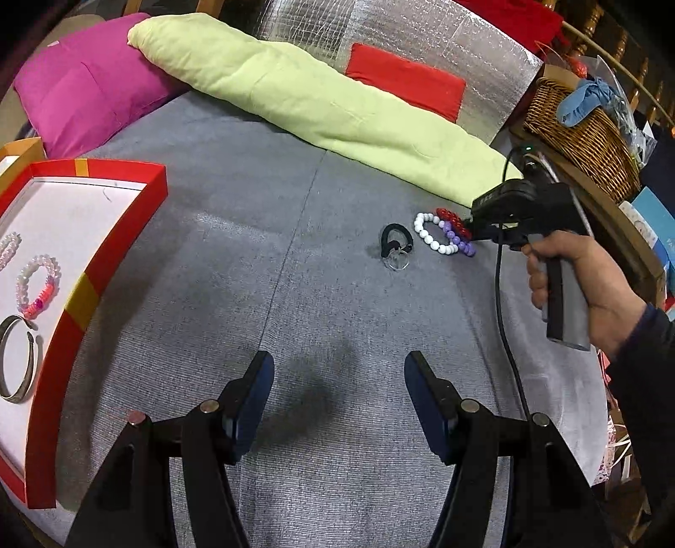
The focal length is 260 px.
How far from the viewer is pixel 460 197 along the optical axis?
1.243 ft

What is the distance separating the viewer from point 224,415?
69mm

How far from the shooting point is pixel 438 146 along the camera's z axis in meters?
0.366

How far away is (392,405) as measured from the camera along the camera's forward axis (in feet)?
0.475

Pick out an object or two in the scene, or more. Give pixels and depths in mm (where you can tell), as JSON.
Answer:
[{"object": "pink bracelet", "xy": [36, 287]}, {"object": "magenta pillow", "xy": [85, 80]}, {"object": "silver cushion", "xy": [422, 46]}, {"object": "metal cuff", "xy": [16, 362]}, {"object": "red-rimmed tray", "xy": [122, 235], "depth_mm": 127}, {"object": "wicker basket", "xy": [591, 126]}]

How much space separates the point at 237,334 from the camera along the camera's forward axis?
5.55 inches

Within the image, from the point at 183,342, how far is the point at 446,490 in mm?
186

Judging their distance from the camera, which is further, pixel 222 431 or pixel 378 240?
pixel 378 240

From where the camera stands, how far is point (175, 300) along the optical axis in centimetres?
13.8

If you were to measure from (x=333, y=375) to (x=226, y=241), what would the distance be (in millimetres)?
123

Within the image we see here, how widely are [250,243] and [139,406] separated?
0.452 ft

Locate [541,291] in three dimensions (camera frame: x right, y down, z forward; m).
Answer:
(0.169, 0.002, 0.165)

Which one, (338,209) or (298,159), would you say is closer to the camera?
(338,209)

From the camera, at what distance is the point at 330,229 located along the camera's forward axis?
0.228 metres

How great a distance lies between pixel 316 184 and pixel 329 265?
119 millimetres

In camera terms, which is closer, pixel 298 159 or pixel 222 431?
pixel 222 431

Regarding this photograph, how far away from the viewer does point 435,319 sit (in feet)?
0.660

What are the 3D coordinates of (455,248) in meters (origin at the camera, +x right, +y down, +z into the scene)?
(0.134, -0.046, 0.270)
